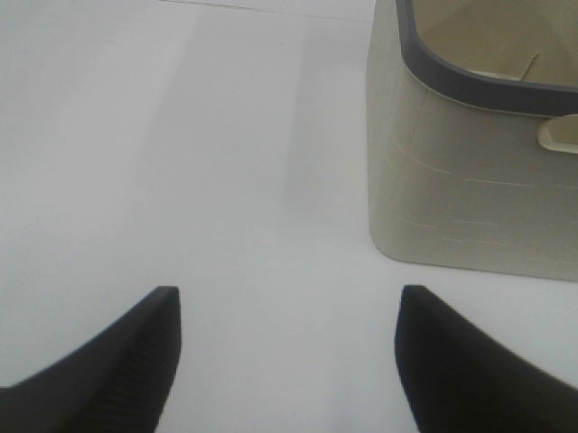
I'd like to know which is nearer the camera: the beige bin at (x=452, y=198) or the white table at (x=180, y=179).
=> the beige bin
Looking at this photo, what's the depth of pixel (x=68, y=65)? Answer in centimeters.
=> 57.3 centimeters
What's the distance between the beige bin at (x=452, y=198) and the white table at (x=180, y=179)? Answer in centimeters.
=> 26.9 centimeters
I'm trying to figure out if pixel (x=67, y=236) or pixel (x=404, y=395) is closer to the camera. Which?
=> pixel (x=404, y=395)
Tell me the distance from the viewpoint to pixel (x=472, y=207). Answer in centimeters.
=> 34.4 centimeters
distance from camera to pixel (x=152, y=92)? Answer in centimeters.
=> 55.3 centimeters
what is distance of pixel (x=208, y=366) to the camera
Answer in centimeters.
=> 35.1 centimeters
